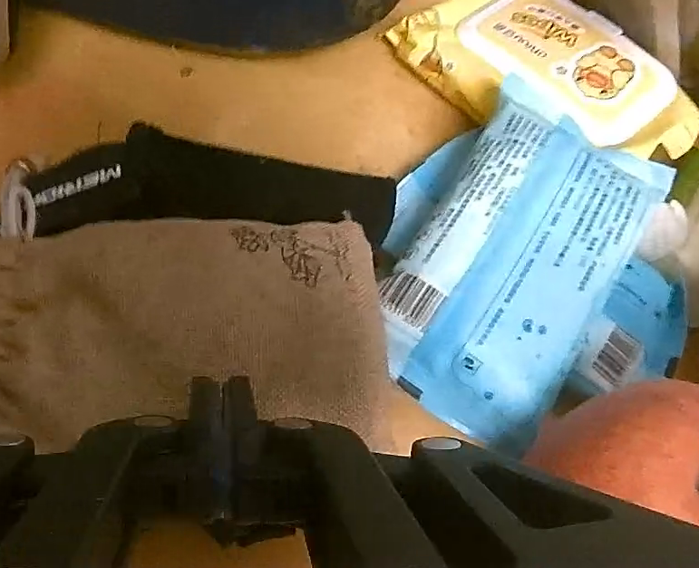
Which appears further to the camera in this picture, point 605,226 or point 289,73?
point 289,73

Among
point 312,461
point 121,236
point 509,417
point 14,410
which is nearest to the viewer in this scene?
point 312,461

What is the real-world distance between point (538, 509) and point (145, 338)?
0.11 meters

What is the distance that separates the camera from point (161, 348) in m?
0.16

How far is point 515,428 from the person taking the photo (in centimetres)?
19.8

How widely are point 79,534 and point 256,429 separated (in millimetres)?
55

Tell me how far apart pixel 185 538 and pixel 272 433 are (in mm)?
71

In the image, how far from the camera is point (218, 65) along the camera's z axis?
10.67 inches

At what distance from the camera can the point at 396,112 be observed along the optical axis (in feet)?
0.91

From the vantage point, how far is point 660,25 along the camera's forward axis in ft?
0.85

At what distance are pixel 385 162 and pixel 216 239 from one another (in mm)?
103

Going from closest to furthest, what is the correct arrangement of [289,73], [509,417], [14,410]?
[14,410] → [509,417] → [289,73]

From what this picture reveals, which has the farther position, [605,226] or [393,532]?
[605,226]

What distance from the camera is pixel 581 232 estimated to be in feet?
0.70

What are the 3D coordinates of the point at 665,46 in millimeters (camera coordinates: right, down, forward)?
(143, -98, 263)

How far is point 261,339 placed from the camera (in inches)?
6.67

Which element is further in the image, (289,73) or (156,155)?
(289,73)

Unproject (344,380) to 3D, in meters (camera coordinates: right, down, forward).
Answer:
(-0.001, 0.024, 0.171)

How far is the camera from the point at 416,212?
0.776 feet

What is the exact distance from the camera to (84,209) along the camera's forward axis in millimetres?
191

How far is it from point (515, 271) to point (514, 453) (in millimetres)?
55

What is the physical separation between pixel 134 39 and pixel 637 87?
0.702 ft

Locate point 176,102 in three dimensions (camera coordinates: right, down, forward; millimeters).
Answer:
(-67, -71, 255)
